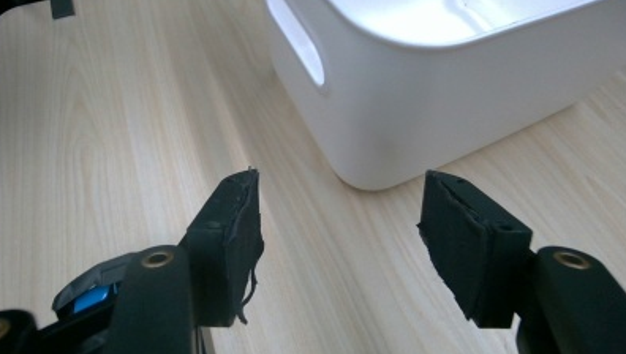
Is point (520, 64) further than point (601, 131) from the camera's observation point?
No

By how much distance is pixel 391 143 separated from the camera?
8.10 inches

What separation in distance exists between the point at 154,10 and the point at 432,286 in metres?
0.366

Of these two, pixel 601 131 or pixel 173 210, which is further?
pixel 601 131

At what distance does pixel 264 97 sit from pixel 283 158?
0.065 metres

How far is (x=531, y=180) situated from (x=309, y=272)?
184 millimetres

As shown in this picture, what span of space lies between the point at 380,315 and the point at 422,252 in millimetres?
52

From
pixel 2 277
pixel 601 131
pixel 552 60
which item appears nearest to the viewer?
pixel 552 60

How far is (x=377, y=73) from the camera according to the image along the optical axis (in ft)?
0.544

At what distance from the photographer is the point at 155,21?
34.2cm

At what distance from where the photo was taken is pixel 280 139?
10.96 inches

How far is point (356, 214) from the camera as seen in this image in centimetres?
25.0

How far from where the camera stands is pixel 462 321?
0.715 ft

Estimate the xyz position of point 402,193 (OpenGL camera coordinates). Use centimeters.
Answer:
(6.6, -1.2, -25.7)

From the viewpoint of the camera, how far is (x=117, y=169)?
0.265 metres

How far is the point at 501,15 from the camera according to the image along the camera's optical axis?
0.343 meters

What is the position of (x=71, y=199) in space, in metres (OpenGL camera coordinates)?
(-0.180, -0.017, -0.254)

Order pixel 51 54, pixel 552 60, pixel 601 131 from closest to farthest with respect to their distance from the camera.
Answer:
pixel 552 60, pixel 601 131, pixel 51 54

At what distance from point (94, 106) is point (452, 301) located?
0.321 meters

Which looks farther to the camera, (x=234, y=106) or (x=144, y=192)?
(x=234, y=106)

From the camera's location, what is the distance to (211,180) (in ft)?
0.859

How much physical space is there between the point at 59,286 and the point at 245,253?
0.711ft

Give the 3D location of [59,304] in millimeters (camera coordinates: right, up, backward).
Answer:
(-140, -70, -188)
